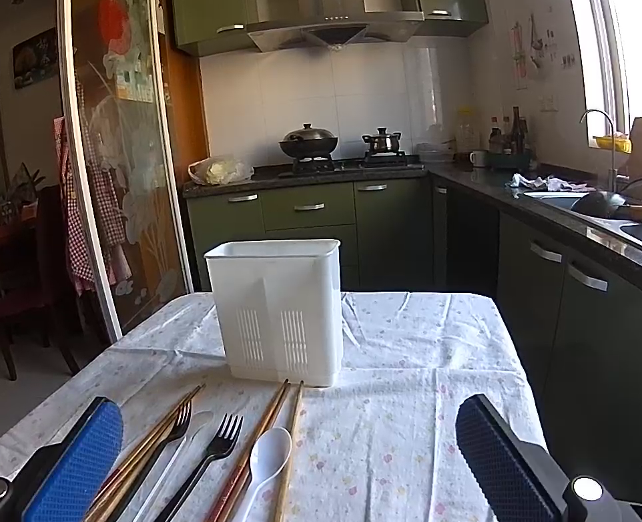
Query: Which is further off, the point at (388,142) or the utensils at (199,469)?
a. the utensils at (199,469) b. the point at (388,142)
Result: b
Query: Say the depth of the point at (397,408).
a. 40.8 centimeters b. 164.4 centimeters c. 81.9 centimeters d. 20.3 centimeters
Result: a
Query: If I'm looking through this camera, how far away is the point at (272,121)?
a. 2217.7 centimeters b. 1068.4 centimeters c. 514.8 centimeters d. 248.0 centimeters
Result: d
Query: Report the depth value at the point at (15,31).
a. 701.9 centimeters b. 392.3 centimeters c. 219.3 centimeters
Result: c
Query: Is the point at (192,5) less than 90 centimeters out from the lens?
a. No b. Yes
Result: a
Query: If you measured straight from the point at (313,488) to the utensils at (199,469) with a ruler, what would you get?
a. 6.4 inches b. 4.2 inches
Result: b
